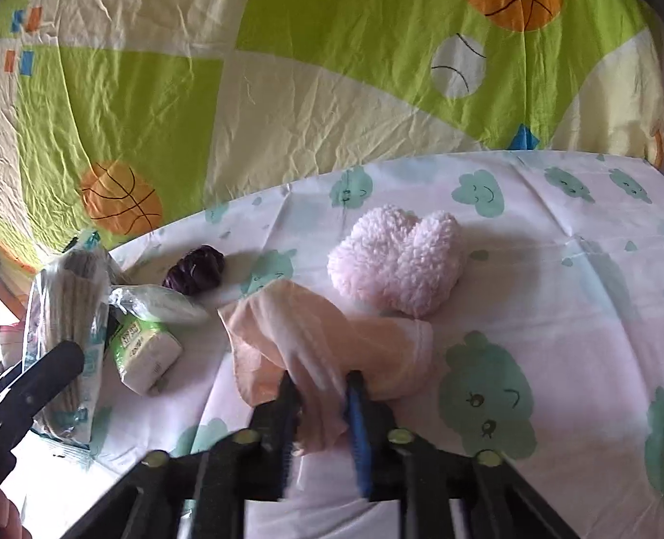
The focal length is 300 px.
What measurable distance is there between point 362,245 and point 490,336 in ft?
0.276

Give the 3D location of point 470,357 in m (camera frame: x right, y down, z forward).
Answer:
(0.067, 0.041, 0.127)

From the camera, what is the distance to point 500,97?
23.2 cm

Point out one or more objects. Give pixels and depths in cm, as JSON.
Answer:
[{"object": "bedsheet", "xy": [557, 270], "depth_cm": 14.4}]

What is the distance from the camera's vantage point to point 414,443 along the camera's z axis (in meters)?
0.072

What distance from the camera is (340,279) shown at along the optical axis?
0.541ft

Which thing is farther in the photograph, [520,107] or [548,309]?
[520,107]

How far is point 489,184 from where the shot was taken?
229 millimetres

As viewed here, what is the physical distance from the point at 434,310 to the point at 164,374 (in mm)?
185

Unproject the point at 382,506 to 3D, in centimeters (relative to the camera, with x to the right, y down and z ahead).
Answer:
(2.2, 9.3, 8.8)

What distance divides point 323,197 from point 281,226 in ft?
0.175

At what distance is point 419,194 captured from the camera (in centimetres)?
24.9

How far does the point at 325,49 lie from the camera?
0.769ft

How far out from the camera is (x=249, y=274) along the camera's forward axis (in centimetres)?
23.1

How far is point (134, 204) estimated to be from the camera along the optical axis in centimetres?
35.5

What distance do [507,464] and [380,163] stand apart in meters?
0.289

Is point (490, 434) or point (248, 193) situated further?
point (248, 193)

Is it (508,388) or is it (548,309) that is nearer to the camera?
(508,388)
